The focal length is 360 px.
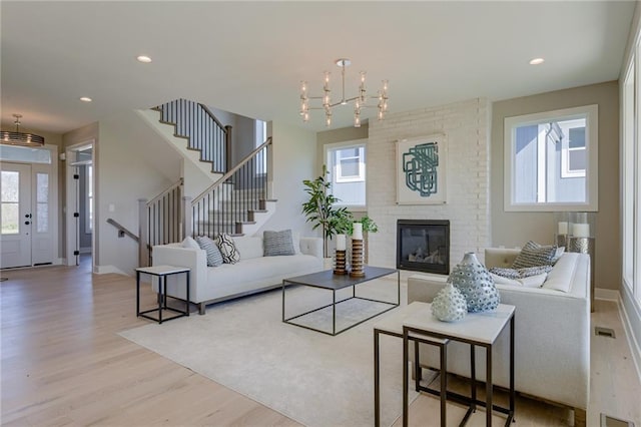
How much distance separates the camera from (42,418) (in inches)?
78.6

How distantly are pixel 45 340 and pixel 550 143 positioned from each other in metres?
6.32

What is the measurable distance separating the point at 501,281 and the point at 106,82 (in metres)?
4.91

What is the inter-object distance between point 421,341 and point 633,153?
3307 millimetres

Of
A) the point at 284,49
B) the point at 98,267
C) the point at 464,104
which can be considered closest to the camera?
the point at 284,49

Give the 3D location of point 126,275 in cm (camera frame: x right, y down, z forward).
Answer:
(-357, 113, 666)

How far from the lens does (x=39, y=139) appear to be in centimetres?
595

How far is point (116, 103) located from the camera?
5449mm

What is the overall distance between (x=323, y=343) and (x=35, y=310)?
11.2 ft

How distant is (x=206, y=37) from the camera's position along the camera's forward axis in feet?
10.9

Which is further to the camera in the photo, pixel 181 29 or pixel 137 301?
pixel 137 301

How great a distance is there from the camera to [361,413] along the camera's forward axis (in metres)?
2.03

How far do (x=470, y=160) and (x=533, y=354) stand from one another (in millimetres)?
3871

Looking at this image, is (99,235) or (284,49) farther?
(99,235)

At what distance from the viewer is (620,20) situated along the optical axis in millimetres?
3064

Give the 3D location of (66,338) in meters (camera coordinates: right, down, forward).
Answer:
(-2.26, 1.11, 3.22)

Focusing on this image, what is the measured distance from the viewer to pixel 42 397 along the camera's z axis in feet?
7.28

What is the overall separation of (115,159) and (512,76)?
6.66 metres

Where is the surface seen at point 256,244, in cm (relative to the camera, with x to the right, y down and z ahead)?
(-92, 44, 526)

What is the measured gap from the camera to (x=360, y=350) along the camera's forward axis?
295 centimetres

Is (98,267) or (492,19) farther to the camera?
(98,267)

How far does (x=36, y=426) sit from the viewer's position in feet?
6.31

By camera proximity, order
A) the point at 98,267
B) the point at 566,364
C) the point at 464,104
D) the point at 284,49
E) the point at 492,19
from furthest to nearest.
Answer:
1. the point at 98,267
2. the point at 464,104
3. the point at 284,49
4. the point at 492,19
5. the point at 566,364
